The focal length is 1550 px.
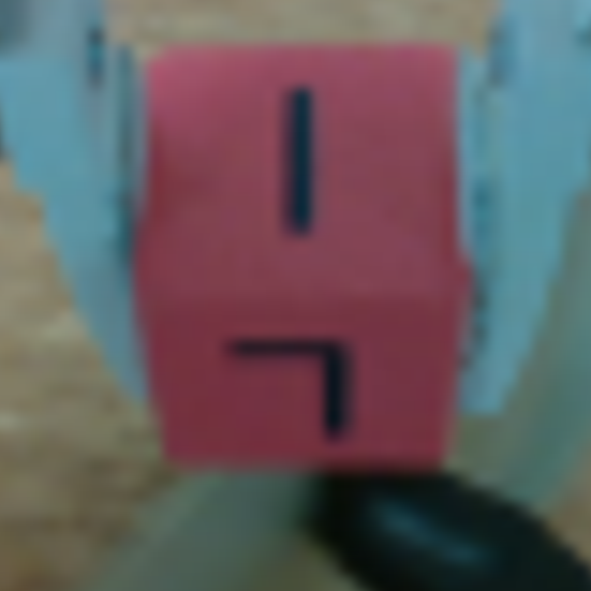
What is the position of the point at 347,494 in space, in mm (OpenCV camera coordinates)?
(9, 36, 280)

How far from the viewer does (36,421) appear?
9.80 inches

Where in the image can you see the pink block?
(288,273)

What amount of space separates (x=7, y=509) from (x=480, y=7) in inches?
5.90

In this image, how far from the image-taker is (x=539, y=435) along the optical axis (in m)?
0.465

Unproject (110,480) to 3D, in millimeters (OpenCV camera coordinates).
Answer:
(-29, 29, 242)

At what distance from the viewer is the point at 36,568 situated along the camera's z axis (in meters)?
0.233

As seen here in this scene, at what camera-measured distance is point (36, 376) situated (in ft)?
0.833

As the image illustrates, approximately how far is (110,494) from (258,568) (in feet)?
0.182

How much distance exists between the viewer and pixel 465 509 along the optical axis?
28.1 cm

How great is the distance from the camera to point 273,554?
0.290m

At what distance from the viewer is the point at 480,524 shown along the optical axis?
0.916ft

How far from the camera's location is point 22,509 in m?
0.239
